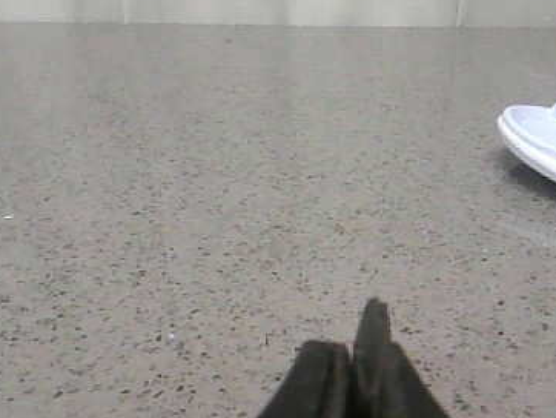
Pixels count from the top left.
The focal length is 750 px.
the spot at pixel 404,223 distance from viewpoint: 33.9 cm
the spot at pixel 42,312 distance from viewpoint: 28.6 cm
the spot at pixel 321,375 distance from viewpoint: 10.5 cm
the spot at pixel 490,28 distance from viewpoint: 70.1 cm
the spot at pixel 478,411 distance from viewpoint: 22.2 cm
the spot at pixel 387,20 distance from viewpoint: 71.7 cm
